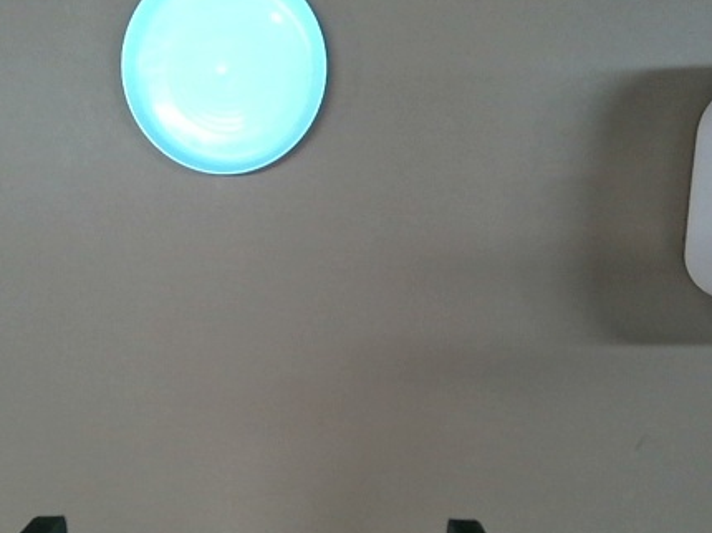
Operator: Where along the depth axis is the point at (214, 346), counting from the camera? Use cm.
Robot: about 62.9 cm
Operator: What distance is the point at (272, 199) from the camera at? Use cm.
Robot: about 61.3 cm
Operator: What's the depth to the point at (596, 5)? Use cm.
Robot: about 60.7 cm
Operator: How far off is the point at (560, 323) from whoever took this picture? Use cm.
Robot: about 64.4 cm
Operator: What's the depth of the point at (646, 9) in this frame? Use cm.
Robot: about 61.0 cm
